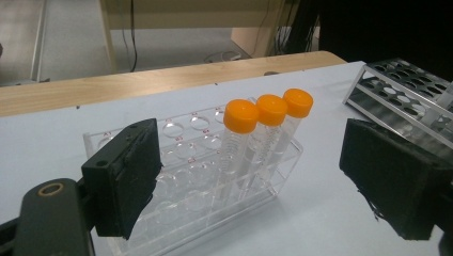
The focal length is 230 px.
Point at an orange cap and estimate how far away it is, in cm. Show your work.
Position in the image: (240, 109)
Endpoints: (224, 116), (258, 116)
Span in the image = 258 - 224 = 34 px
Physical span: about 2.0 cm
Distance = focal length * physical span / span in the image = 230 * 2.0 / 34 = 13.5 cm
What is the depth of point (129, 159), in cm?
7.1
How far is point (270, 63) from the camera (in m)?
0.519
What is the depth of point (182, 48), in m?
2.035
